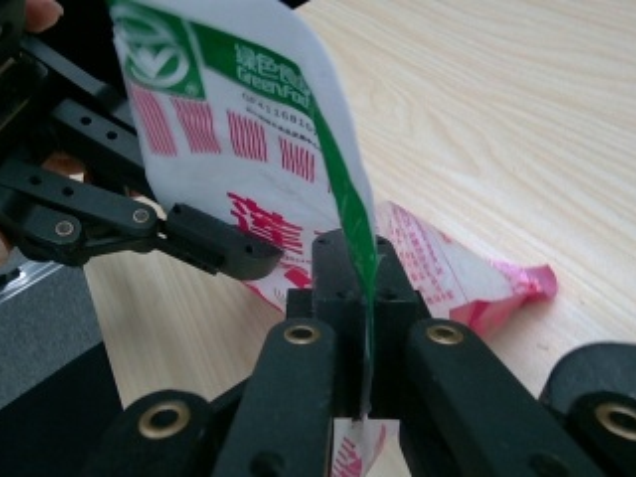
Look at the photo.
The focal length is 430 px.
What's the camera depth reading for pixel (x=86, y=249)? I need it in centimeters.
13.6 centimeters
Give me the range from the camera to pixel (x=477, y=171). I need it in centimeters.
26.1 centimeters
What's the z-distance of pixel (x=195, y=126) from the camera? I need it in centimeters.
12.5 centimeters
what depth is pixel (x=68, y=400) at
I need it in centimeters.
34.3 centimeters
